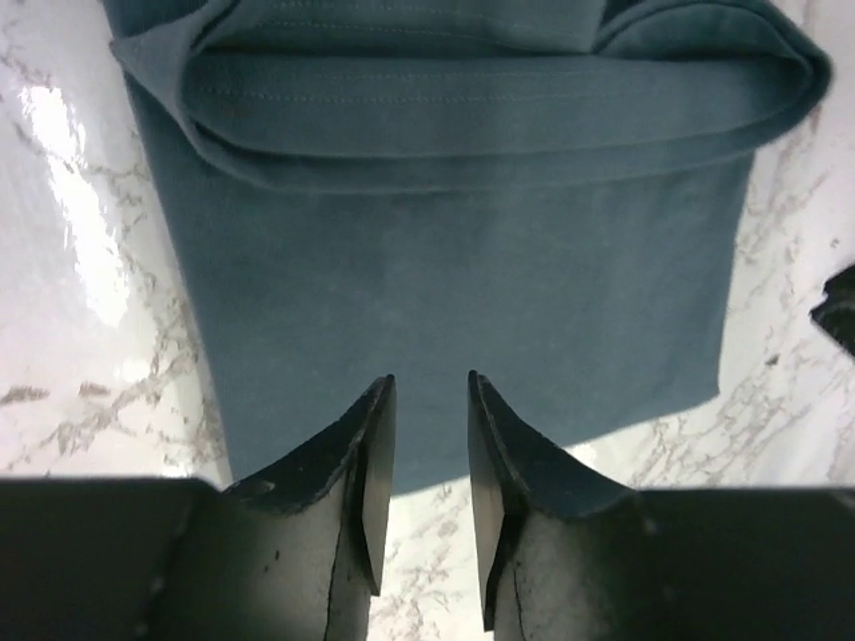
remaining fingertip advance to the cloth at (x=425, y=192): 0.055 metres.
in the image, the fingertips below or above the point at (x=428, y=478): Above.
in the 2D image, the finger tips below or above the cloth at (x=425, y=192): Below.
